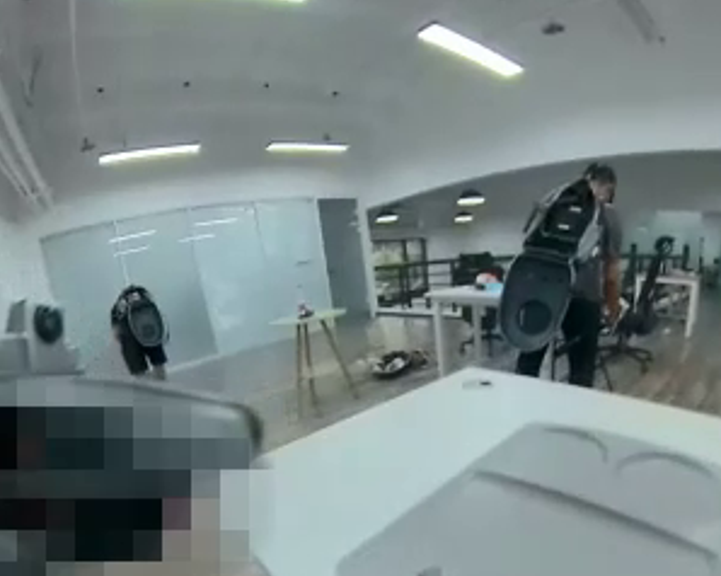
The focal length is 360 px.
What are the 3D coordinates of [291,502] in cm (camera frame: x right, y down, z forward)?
(-8.9, 24.0, 37.6)

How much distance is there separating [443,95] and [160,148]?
3768 mm

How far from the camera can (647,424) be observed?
16.20 inches

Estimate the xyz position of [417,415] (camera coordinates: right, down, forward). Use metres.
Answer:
(0.092, 0.207, 0.575)

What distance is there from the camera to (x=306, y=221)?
251.12 inches

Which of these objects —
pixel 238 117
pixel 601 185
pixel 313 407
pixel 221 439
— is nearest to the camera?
pixel 221 439

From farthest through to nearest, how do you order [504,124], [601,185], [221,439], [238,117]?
[238,117] → [504,124] → [601,185] → [221,439]

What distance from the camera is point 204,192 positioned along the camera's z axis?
221.15 inches

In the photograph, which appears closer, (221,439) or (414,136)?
(221,439)

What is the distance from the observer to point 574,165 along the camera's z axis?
4.12 m

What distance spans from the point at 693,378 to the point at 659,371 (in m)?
0.29

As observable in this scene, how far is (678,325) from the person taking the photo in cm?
376.4

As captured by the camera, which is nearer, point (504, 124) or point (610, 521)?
point (610, 521)

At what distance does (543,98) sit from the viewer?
4164 millimetres

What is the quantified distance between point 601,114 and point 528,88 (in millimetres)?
975

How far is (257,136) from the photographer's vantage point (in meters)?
5.95

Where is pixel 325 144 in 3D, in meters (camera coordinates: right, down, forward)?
(-0.541, -2.152, 5.738)

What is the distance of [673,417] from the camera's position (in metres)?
0.41

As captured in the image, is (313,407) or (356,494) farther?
(313,407)

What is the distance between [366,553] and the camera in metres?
0.18

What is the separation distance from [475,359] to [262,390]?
209.2cm

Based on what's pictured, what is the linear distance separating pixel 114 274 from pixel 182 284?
0.95 metres

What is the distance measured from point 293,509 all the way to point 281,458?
139mm
